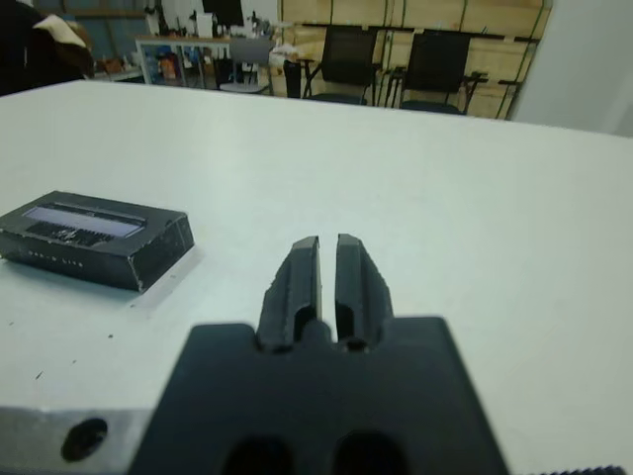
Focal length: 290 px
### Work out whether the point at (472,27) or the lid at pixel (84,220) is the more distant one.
The point at (472,27)

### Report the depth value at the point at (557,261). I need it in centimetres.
About 22.0 centimetres

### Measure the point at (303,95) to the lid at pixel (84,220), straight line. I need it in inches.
About 106.5 inches

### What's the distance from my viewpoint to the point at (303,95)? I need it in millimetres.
About 2535 millimetres

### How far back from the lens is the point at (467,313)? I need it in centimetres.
About 17.4 centimetres

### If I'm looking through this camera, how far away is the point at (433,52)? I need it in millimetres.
About 2369 millimetres

